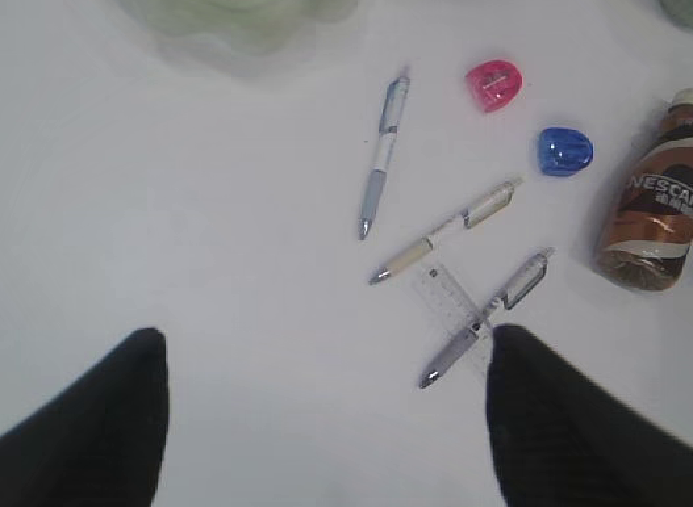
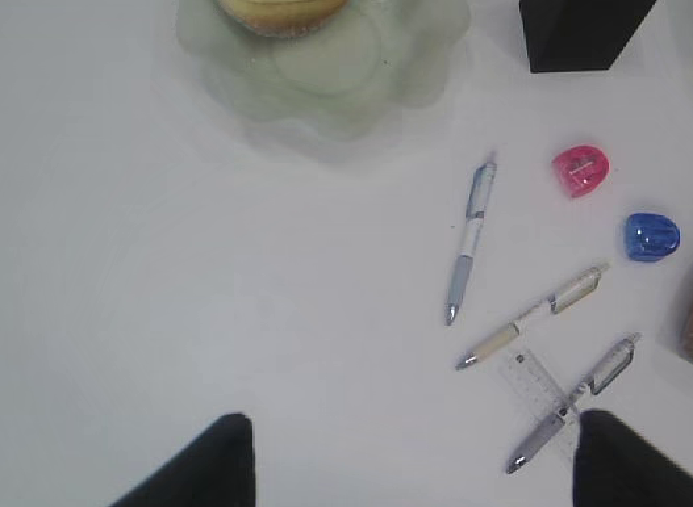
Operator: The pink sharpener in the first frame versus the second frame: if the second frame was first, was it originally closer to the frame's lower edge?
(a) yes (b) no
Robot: a
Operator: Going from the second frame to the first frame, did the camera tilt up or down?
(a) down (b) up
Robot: a
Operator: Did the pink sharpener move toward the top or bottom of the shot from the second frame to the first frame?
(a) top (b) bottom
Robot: a
